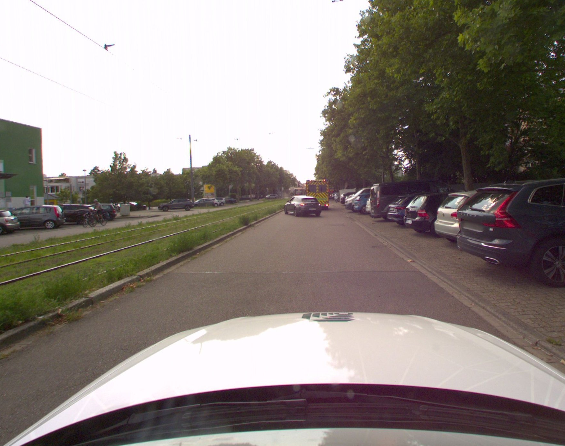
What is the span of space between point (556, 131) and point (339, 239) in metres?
21.3

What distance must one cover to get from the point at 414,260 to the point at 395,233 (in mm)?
4445

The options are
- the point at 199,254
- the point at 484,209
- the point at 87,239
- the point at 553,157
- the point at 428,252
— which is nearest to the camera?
the point at 484,209

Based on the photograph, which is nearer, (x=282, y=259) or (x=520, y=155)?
(x=282, y=259)

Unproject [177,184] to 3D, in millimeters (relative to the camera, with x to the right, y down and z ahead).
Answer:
(-18284, -6985, 58673)

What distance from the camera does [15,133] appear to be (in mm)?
33572

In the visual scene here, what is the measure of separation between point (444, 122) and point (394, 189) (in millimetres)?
4092

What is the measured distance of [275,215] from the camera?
77.0ft

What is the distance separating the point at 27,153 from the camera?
3504 centimetres

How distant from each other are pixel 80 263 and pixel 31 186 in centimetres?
3481

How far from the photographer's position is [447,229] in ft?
24.9

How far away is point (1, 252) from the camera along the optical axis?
10592 mm

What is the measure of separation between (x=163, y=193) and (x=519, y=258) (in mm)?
52454

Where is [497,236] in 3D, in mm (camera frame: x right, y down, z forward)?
(3415, 231, 4584)

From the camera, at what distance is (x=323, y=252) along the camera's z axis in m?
8.30

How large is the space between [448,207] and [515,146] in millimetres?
22088

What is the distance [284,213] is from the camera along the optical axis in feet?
83.8

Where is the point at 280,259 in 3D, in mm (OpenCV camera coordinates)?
(8, 836, 7513)

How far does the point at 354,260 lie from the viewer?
721cm

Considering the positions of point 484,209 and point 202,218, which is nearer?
point 484,209

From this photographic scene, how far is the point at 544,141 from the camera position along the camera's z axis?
20.4 metres

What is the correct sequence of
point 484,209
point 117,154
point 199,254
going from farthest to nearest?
point 117,154, point 199,254, point 484,209

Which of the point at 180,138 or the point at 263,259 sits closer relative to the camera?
the point at 263,259
